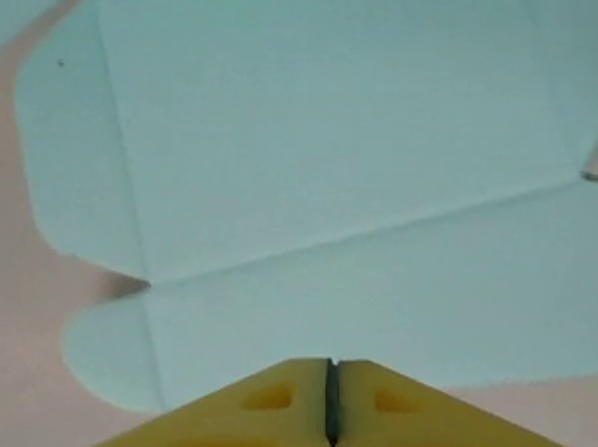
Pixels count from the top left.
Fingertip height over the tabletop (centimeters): 9
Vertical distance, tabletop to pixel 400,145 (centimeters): 0
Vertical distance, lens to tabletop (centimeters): 17
